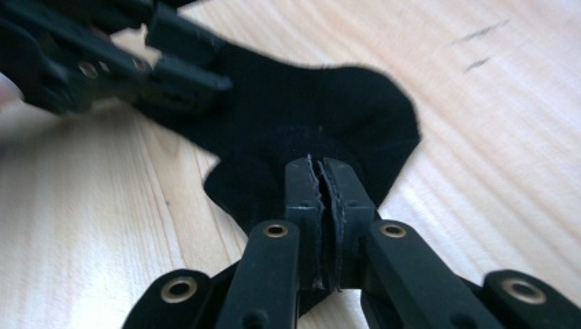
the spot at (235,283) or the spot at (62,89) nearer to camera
Closer: the spot at (235,283)
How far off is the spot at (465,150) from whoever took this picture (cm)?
Approximately 13.9 centimeters.
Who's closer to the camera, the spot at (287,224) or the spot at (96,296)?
The spot at (287,224) sits closer.
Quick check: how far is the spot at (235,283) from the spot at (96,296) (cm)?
The distance is about 10.9 centimeters.
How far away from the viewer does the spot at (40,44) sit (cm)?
Somewhere near 11.4 centimeters.
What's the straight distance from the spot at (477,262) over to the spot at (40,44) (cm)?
~18.9 centimeters
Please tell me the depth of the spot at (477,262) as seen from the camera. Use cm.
Somewhere near 11.4 centimeters.
